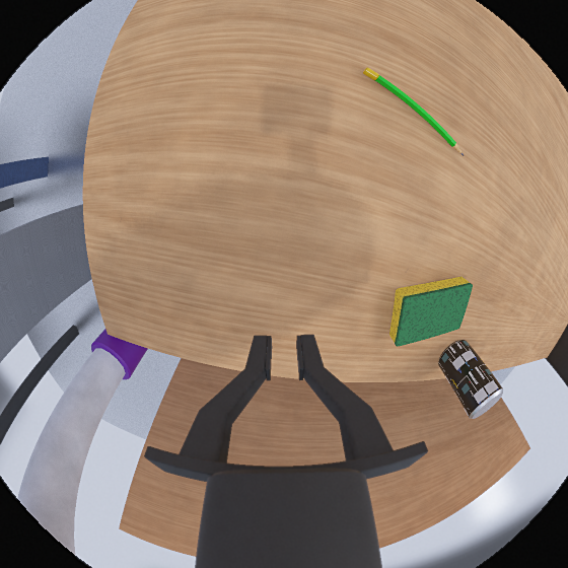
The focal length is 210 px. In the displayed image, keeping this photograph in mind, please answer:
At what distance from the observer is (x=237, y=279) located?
0.211 metres

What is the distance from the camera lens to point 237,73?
118 mm

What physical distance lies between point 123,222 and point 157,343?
169 mm

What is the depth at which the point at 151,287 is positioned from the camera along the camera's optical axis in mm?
215

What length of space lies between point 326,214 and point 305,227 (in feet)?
0.072

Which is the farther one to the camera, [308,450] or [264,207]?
[308,450]

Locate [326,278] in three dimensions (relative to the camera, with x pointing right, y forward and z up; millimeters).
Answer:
(42, 210, 6)

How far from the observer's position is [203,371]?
643 millimetres

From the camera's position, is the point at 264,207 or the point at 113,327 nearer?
the point at 264,207

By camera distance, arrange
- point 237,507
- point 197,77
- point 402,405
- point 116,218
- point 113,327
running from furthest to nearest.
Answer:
1. point 402,405
2. point 113,327
3. point 116,218
4. point 197,77
5. point 237,507

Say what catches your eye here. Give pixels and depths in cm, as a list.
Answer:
- can (470, 378): 19.9 cm
- sponge (429, 309): 20.0 cm
- pencil (412, 105): 12.2 cm

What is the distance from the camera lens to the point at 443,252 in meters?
0.194

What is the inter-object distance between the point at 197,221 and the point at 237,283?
74 mm

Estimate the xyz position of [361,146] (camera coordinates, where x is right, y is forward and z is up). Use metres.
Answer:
(0.068, 0.151, 0.121)

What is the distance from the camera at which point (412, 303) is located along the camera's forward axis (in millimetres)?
196

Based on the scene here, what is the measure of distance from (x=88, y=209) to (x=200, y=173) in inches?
6.26

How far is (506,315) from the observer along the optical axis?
0.803 ft

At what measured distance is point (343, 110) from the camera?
13.6cm
